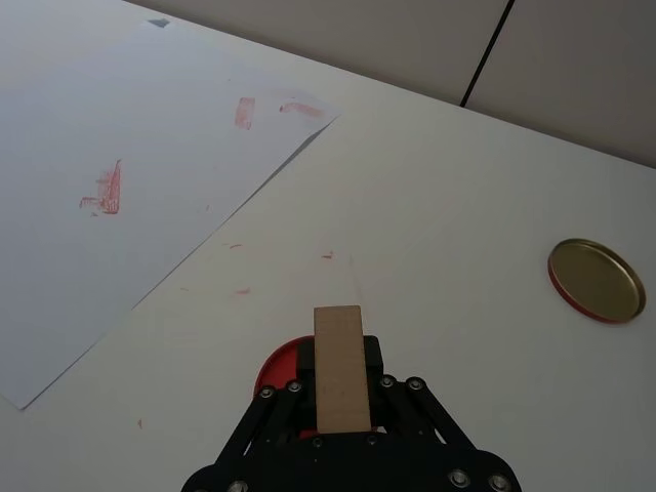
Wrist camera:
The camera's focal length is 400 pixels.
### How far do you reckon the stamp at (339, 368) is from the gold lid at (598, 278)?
0.249 metres

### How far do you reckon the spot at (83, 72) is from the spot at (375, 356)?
0.343 metres

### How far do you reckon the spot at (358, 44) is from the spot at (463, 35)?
0.101 metres

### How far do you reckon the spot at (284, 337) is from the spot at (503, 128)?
0.301 metres

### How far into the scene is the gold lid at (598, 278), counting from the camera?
0.294 metres

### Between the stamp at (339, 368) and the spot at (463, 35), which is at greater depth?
the spot at (463, 35)

